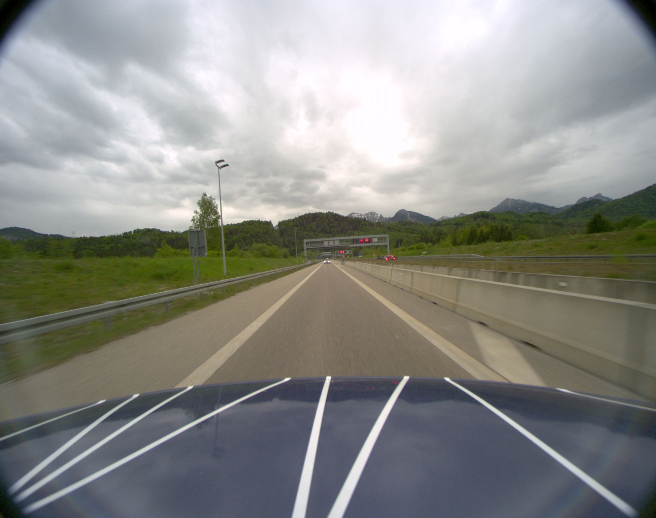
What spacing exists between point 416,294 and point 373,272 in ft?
32.8

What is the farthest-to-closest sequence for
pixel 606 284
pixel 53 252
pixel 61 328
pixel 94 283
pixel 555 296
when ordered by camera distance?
pixel 53 252 > pixel 94 283 > pixel 555 296 > pixel 606 284 > pixel 61 328

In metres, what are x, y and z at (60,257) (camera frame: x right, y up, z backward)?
(-16.56, 0.28, -14.19)

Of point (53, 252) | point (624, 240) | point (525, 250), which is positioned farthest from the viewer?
point (525, 250)

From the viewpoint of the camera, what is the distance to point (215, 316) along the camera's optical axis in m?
7.22

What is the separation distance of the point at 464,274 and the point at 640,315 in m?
6.11

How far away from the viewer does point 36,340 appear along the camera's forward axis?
12.6 ft

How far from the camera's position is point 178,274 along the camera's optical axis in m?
16.0

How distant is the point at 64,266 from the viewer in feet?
36.0

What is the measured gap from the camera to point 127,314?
5.60 metres

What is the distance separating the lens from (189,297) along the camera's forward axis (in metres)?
8.08

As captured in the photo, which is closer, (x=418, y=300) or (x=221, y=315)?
(x=221, y=315)

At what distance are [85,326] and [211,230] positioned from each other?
35.0 meters

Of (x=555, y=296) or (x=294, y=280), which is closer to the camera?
(x=555, y=296)

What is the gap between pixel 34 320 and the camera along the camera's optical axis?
6.89 meters

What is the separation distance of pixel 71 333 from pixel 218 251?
3331 cm

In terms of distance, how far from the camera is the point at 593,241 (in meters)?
23.8

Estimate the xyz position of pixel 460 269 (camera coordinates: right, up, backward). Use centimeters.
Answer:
(684, -40, -1202)

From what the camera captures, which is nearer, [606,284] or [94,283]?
[606,284]

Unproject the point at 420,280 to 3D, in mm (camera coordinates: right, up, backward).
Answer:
(3416, -719, -8599)

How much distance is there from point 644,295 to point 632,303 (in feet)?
0.85

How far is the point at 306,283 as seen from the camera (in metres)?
16.2

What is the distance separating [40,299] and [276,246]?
72570 mm
